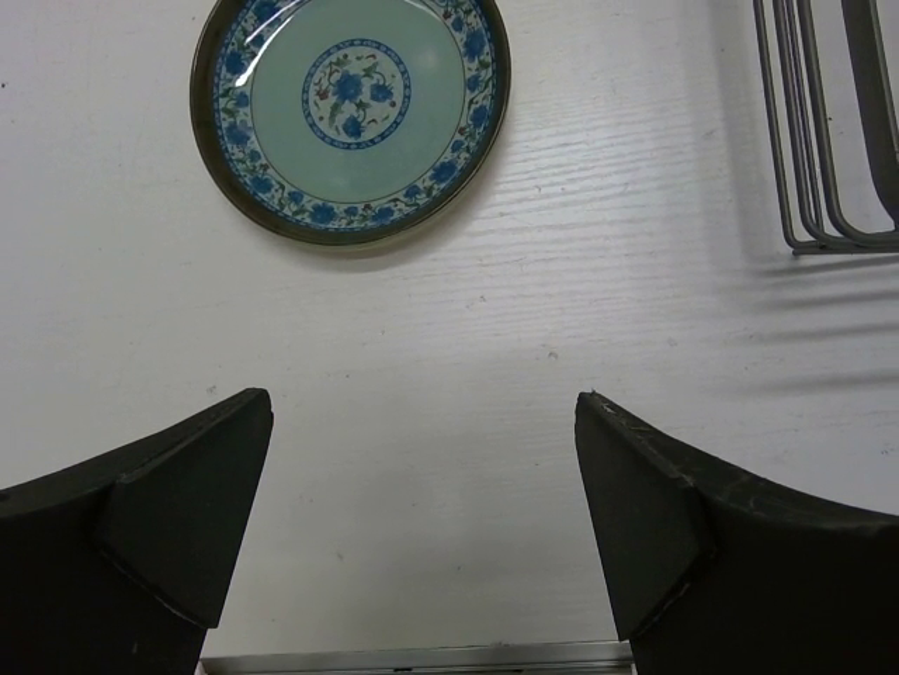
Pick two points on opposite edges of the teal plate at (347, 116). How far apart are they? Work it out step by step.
Real size ≈ 14.7 cm
Opposite edges: (193, 122), (502, 122)
Apparent size = 502 - 193 = 309 px
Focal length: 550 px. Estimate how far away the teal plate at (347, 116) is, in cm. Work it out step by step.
Depth = focal length × real size / apparent size = 550 × 14.7 / 309 = 26.2 cm
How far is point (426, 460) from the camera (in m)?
0.264
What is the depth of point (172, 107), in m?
0.284
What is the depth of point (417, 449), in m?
0.265
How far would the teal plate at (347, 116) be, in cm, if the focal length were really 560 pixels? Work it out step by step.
Depth = focal length × real size / apparent size = 560 × 14.7 / 309 = 26.6 cm
